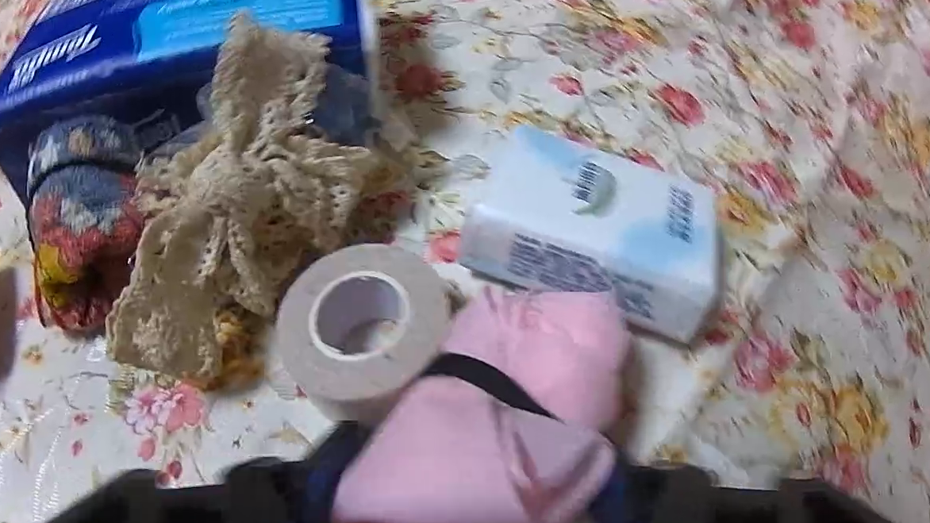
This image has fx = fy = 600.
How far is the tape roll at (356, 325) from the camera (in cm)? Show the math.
True size ≈ 4.7 cm
Edge pixels: (303, 392), (418, 255)
Apparent size = √((418 − 303)² + (392 − 255)²) = 179 px
Depth = focal length × true size / apparent size = 600 × 4.7 / 179 = 15.8 cm
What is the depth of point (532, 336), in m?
0.127
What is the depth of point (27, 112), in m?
0.154
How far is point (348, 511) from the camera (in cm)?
9.9
